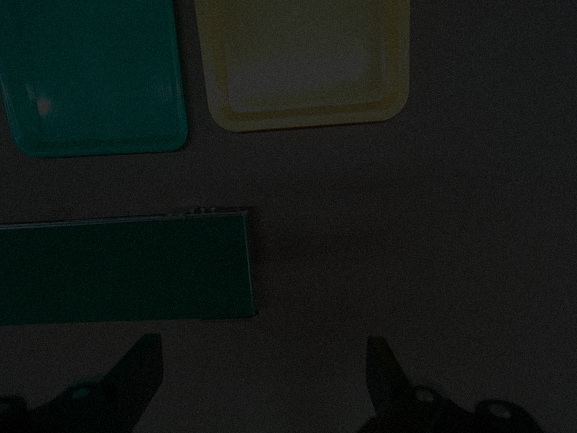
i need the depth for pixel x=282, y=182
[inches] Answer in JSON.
{"answer_in": 20.3}
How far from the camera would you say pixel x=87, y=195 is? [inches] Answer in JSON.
{"answer_in": 21.0}
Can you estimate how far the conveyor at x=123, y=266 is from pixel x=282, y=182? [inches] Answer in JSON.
{"answer_in": 10.0}
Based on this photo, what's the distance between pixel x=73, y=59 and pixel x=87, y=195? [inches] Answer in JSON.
{"answer_in": 7.6}
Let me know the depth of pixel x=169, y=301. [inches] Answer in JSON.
{"answer_in": 19.5}
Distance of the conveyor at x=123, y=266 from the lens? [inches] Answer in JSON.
{"answer_in": 19.1}
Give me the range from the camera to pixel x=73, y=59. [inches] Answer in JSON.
{"answer_in": 18.9}
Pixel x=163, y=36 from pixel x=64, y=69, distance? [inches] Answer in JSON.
{"answer_in": 6.0}
